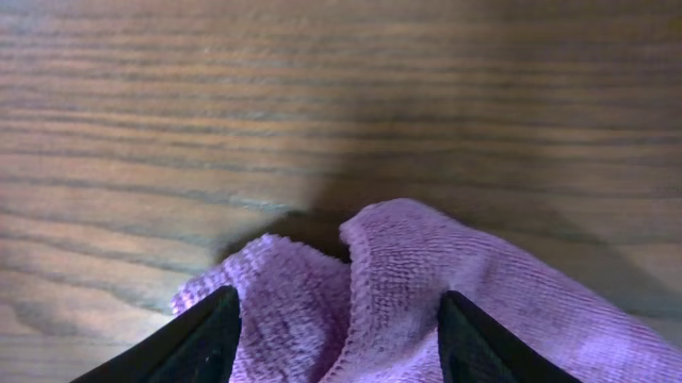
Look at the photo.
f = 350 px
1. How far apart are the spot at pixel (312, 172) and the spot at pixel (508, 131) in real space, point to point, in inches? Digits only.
3.0
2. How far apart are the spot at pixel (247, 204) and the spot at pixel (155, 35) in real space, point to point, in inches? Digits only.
3.1
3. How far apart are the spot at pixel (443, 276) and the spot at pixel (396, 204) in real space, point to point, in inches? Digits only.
1.2
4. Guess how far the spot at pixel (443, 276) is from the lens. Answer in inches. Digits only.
4.1
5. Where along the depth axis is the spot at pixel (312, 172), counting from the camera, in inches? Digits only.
5.3
